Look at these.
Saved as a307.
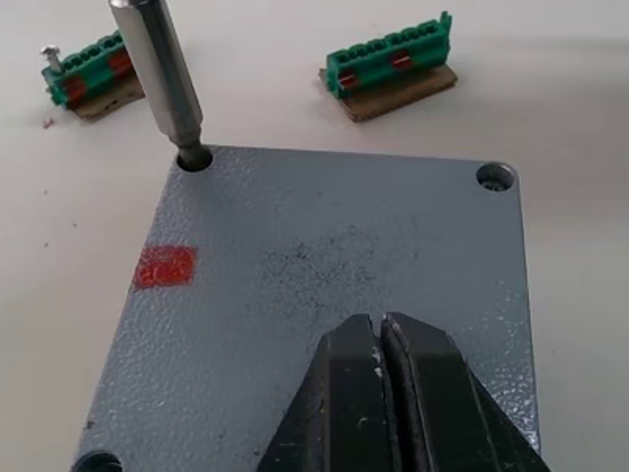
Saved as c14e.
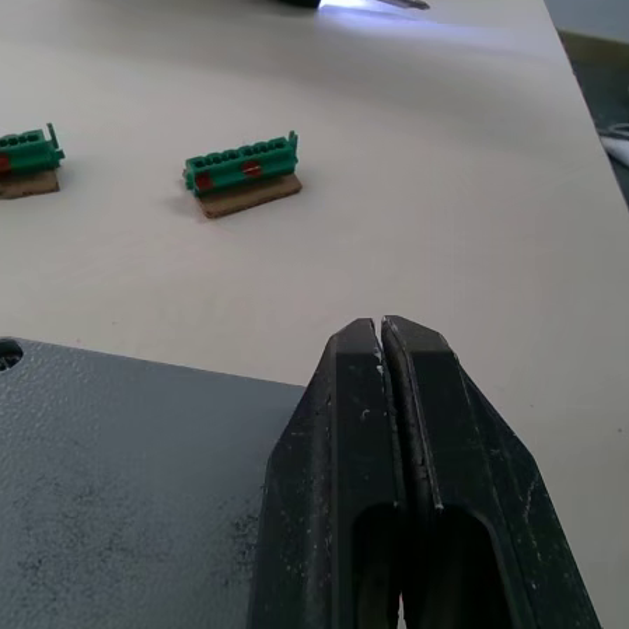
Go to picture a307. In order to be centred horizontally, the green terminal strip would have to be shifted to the left.
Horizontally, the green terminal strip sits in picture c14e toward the left.
